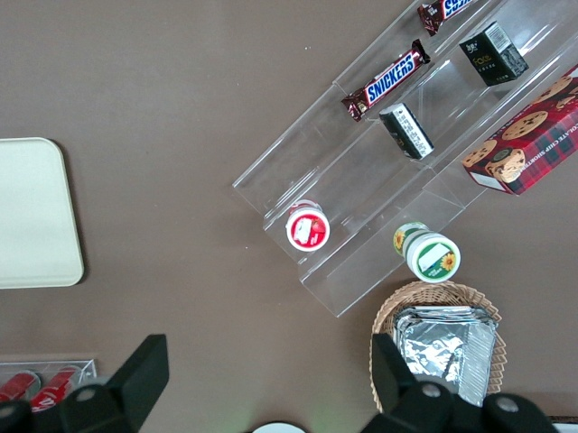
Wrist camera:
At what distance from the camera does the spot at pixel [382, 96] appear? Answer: 489 millimetres.
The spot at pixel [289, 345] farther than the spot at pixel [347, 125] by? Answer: 92 millimetres.
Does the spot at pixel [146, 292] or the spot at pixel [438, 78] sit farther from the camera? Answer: My answer is the spot at pixel [146, 292].
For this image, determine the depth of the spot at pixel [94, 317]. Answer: It's roughly 654 millimetres from the lens.
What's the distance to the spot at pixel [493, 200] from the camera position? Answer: I'd say 607 millimetres.
